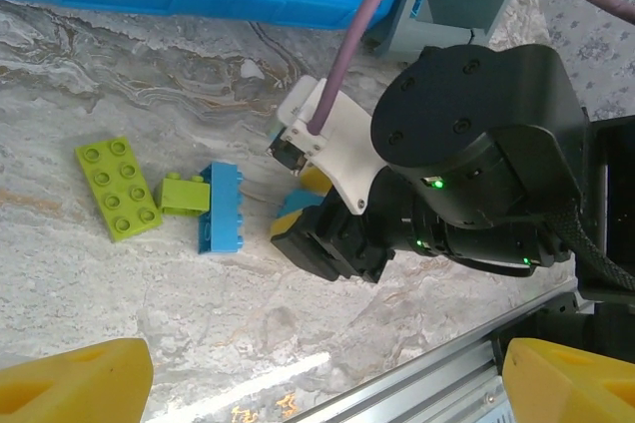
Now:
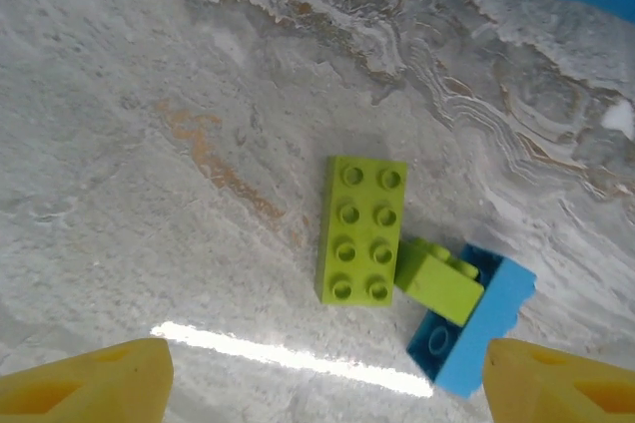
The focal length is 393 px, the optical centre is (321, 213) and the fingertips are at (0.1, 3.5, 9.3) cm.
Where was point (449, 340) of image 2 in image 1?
[210, 225]
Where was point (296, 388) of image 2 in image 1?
[136, 314]
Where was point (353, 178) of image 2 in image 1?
[93, 156]
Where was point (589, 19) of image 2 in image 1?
[200, 22]
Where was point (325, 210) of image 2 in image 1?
[89, 187]
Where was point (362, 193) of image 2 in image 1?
[104, 163]
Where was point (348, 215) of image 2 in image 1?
[102, 179]
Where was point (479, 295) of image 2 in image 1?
[209, 189]
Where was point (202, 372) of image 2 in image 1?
[57, 338]
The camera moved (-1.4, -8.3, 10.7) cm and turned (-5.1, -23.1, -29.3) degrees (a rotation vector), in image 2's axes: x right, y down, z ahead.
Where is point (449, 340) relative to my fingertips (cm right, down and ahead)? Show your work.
Match in image 1: (210, 225)
Lens distortion: small
Without the rotation = (210, 225) rotated by (5.1, 23.1, 29.3) degrees = (382, 176)
Shift in y = 176 − 340 = -164 px
Pixels from centre = 176 − 213 = -37 px
Depth = (focal length × move down − pixels from centre × move ahead) ÷ shift = (393 × (-8.3) − (-37) × 10.7) ÷ (-164) = (-3261.9 − (-395.9)) ÷ (-164) = -2866 ÷ (-164) = 17.5 cm
Right of the camera = (x − centre x) × depth ÷ focal length = (449 − 321) × 17.5 ÷ 393 = 5.7 cm
Down from the camera = (y − centre y) × depth ÷ focal length = (340 − 213) × 17.5 ÷ 393 = 5.7 cm
Offset = (right, down, depth) − fingertips = (5.7, 5.7, 17.5) − (0.1, 3.5, 9.3) = (5.6, 2.2, 8.2) cm
Would the fingertips close on that exact spot? no
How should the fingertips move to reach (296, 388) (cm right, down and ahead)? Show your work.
Match in image 1: (136, 314)
Lens distortion: small
Without the rotation = (136, 314) rotated by (5.1, 23.1, 29.3) degrees = (288, 216)
Shift in y = 216 − 388 = -172 px
Pixels from centre = 216 − 213 = 3 px
Depth = (focal length × move down − pixels from centre × move ahead) ÷ shift = (393 × (-8.3) − 3 × 10.7) ÷ (-172) = (-3261.9 − 32.1) ÷ (-172) = -3294 ÷ (-172) = 19.2 cm
Right of the camera = (x − centre x) × depth ÷ focal length = (296 − 321) × 19.2 ÷ 393 = -1.2 cm
Down from the camera = (y − centre y) × depth ÷ focal length = (388 − 213) × 19.2 ÷ 393 = 8.5 cm
Offset = (right, down, depth) − fingertips = (-1.2, 8.5, 19.2) − (0.1, 3.5, 9.3) = (-1.3, 5.0, 9.9) cm
Would the fingertips close on that exact spot? no
